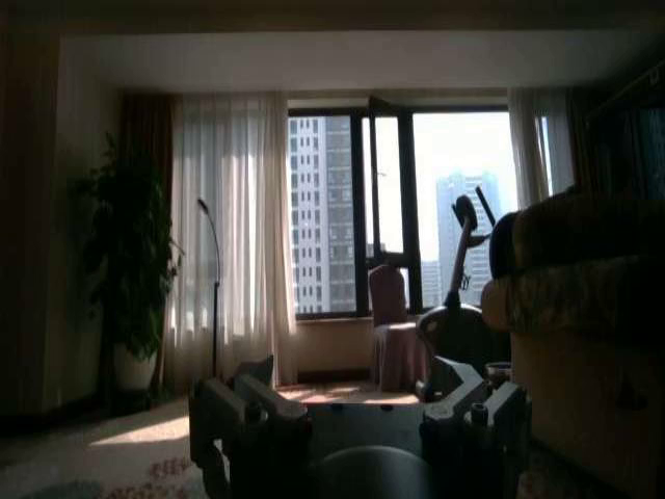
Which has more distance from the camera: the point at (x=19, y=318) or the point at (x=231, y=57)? point at (x=231, y=57)
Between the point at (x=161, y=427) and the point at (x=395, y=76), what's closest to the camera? point at (x=161, y=427)
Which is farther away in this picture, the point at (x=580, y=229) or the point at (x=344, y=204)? point at (x=344, y=204)
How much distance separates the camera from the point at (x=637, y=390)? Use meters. 1.02
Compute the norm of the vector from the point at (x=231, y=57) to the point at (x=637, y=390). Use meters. 3.20
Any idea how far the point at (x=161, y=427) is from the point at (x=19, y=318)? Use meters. 1.26
